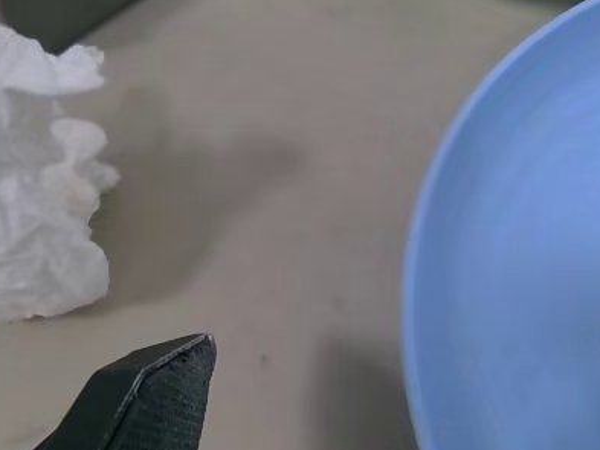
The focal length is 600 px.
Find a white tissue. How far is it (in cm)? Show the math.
Pixel: (0, 176)
Edge pixels: (3, 320), (12, 31)
Size in pixels = sqrt((12 - 3)^2 + (320 - 31)^2) = 289 px
Actual size: about 6.7 cm
Depth = focal length * actual size / size in pixels = 600 * 6.7 / 289 = 13.9 cm
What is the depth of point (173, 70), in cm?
19.2
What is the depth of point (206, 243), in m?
0.161
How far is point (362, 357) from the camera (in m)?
0.142
